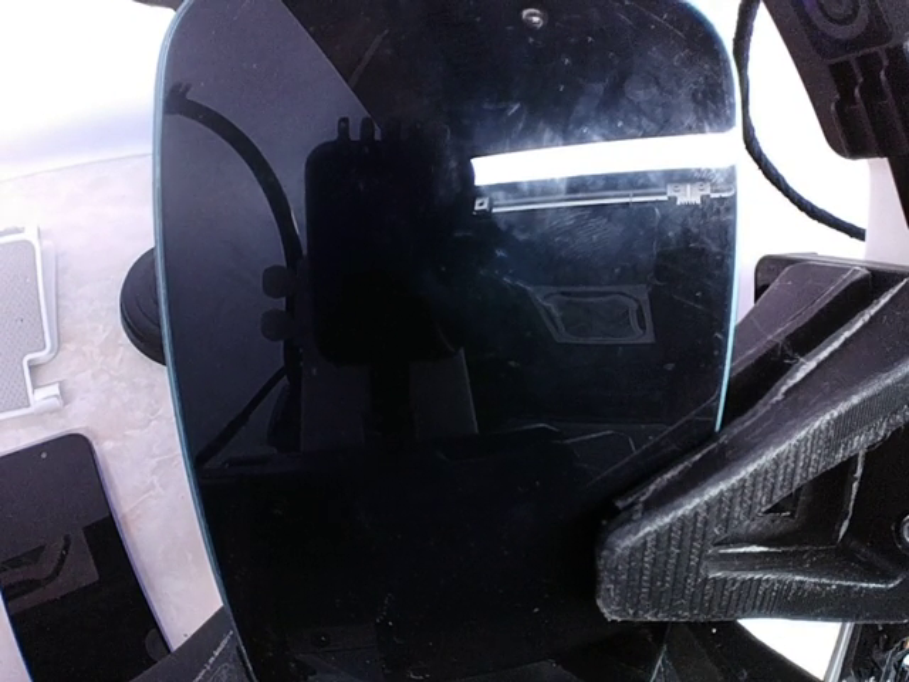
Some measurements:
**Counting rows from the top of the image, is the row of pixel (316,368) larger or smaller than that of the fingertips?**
The row number is smaller for pixel (316,368).

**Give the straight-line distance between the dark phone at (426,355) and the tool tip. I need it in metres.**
That's about 0.064 m.

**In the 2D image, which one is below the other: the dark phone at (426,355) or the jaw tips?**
In the 2D image, the jaw tips are below the dark phone at (426,355).

